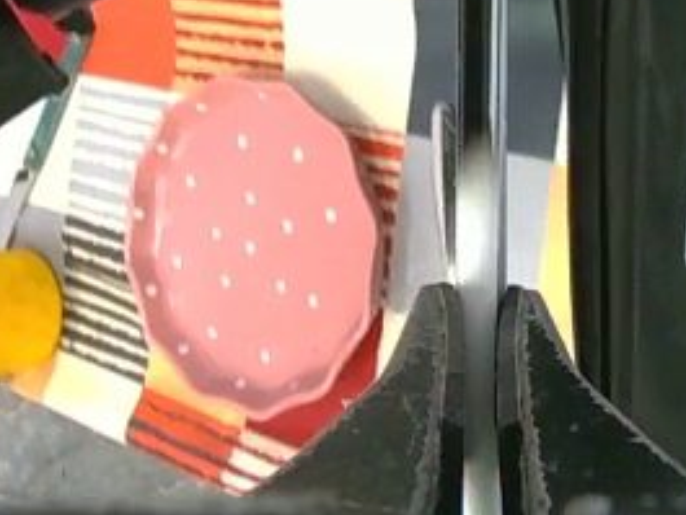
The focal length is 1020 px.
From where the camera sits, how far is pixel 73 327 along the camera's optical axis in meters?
0.741

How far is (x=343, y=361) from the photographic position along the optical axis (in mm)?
568

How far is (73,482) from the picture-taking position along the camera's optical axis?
2.489 feet

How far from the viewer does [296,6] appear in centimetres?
58.5

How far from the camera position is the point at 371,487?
8.1 centimetres

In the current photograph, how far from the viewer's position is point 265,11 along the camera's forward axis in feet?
1.964

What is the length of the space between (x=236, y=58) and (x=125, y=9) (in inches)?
4.07

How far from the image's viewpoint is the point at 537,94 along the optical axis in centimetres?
49.4

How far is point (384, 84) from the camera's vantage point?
55.4 cm

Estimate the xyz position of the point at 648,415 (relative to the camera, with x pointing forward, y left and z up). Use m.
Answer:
(0.323, -0.099, -0.051)

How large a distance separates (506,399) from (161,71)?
0.592 m

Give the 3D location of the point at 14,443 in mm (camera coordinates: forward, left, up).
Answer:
(800, 237, -134)

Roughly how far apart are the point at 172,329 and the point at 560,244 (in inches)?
10.61

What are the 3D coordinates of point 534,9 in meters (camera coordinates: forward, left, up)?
(0.490, -0.095, 0.124)

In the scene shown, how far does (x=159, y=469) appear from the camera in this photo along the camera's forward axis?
0.699m

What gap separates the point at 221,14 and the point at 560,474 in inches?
22.52
